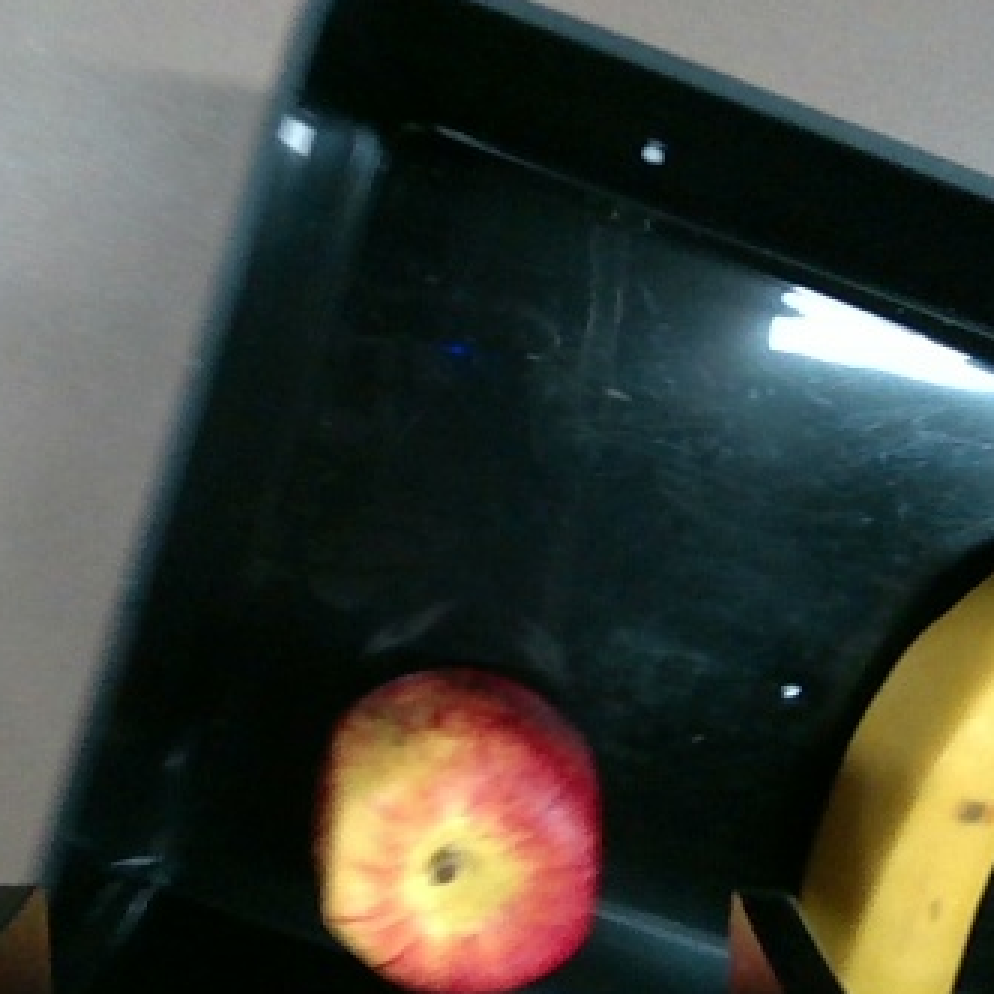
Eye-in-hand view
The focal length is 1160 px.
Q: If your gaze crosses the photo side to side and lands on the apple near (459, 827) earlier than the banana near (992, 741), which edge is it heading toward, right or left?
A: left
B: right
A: B
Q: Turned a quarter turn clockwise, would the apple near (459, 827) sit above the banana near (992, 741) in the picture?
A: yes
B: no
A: A
